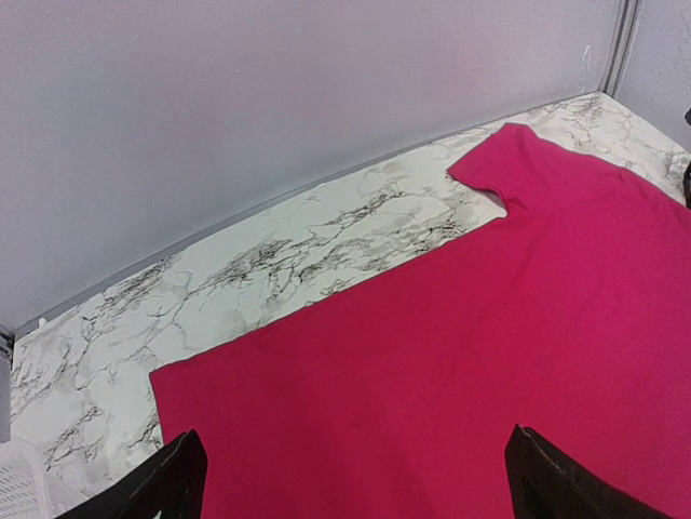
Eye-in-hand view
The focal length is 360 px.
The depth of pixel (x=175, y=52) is 11.1 inches.
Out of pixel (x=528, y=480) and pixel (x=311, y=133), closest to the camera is pixel (x=528, y=480).
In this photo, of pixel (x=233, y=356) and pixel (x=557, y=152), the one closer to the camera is pixel (x=233, y=356).
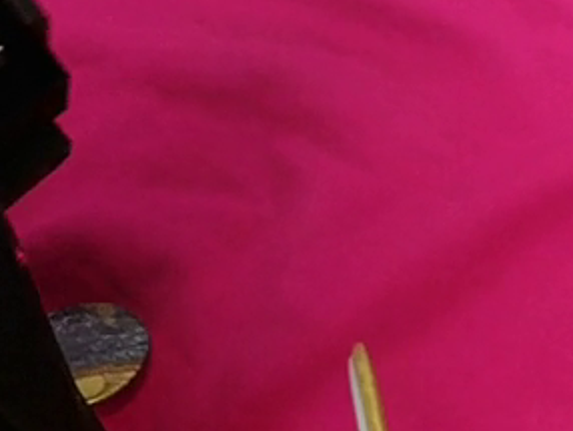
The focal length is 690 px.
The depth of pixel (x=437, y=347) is 6.1 inches.
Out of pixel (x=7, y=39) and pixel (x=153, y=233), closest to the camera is pixel (x=7, y=39).
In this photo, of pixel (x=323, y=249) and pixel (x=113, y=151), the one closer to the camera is pixel (x=323, y=249).
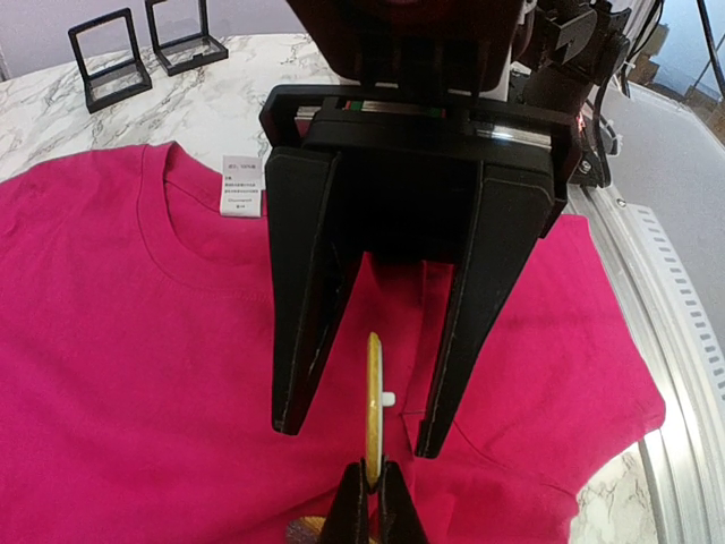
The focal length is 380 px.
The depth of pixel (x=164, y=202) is 8.4 inches.
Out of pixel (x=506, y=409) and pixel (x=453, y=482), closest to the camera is pixel (x=453, y=482).
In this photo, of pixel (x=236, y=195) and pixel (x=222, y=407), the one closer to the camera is pixel (x=222, y=407).
